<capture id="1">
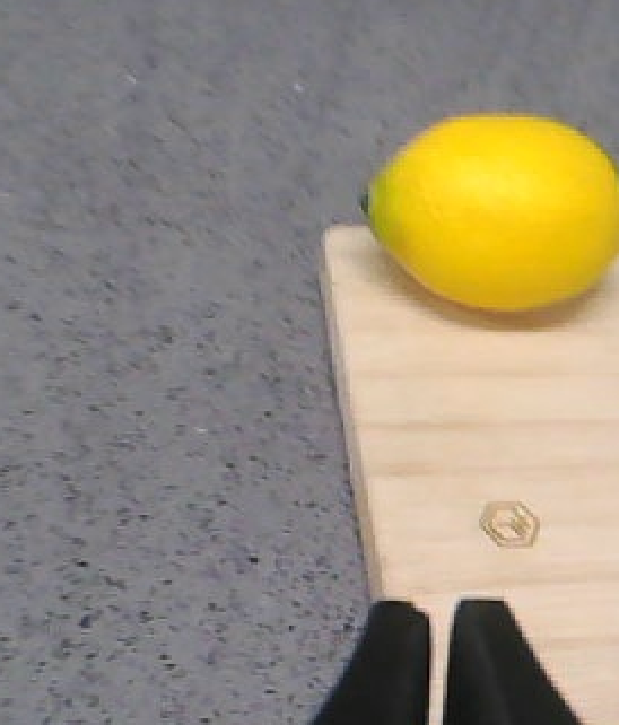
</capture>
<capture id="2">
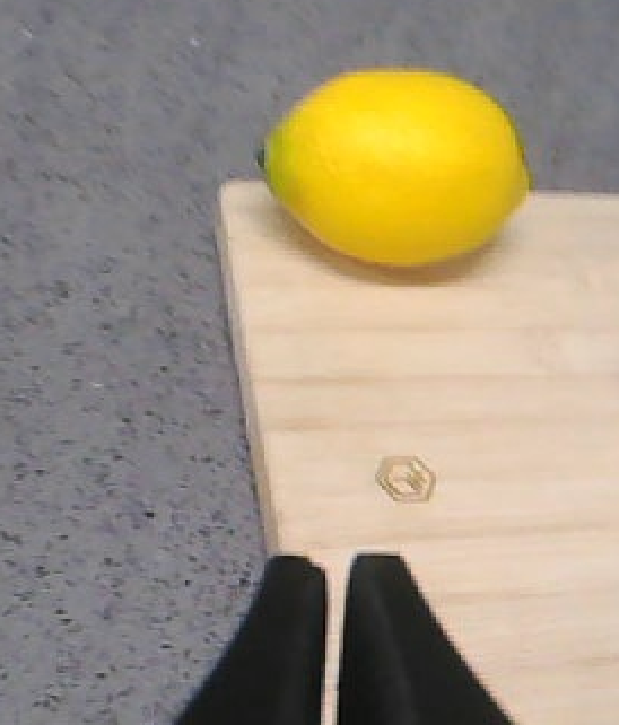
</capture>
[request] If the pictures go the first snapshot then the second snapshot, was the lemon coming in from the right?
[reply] yes
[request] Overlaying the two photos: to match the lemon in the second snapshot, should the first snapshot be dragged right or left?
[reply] left
